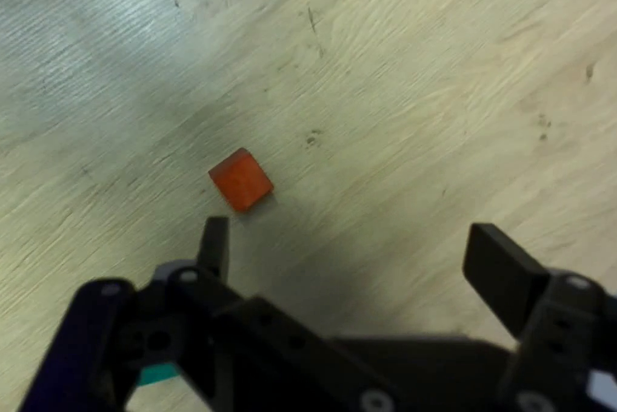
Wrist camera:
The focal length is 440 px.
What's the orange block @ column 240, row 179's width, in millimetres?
About 41 mm.
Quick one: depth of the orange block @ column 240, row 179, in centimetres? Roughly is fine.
The camera is 40 cm from the orange block @ column 240, row 179.
